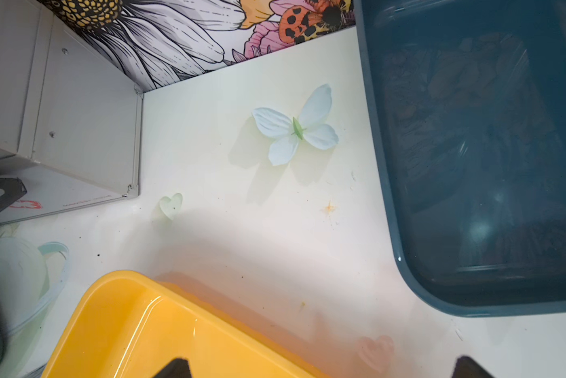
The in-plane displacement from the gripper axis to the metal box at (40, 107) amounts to 26.6 centimetres to the left and 5.6 centimetres up.
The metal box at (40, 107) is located 34.1 centimetres from the end effector's fingertips.
